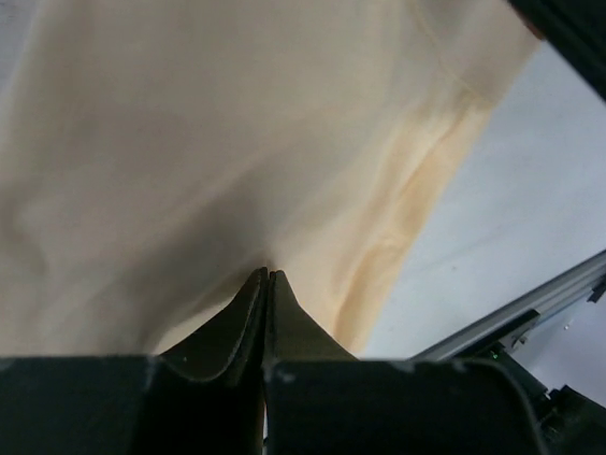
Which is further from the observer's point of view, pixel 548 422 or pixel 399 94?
pixel 548 422

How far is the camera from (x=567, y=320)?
632mm

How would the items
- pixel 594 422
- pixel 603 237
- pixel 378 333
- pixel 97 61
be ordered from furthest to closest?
1. pixel 603 237
2. pixel 594 422
3. pixel 378 333
4. pixel 97 61

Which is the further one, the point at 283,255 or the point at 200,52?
the point at 283,255

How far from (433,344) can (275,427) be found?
0.342 m

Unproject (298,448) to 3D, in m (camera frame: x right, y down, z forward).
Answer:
(0.000, 0.015, 0.029)

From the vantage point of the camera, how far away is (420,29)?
147mm

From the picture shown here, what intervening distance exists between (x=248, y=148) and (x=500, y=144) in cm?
14.8

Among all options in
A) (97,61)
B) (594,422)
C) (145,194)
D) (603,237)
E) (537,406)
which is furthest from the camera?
(603,237)

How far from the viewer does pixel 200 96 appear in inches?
4.42

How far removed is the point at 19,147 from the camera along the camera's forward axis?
9.1 cm

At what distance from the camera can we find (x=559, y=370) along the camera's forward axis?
2.227 feet

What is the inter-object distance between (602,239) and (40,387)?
0.552 metres

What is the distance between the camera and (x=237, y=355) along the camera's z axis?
7.6cm

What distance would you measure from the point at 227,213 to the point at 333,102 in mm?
51

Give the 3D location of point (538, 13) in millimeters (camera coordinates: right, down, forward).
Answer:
(40, -36, 73)

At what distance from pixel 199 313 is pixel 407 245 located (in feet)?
0.324

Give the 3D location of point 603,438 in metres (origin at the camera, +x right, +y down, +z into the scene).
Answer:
(0.239, 0.168, 0.342)

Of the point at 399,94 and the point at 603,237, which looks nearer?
the point at 399,94

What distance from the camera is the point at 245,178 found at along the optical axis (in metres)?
0.135

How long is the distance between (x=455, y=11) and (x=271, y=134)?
0.081 m

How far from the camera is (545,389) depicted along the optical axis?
39.7 centimetres

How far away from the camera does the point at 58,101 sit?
0.299ft
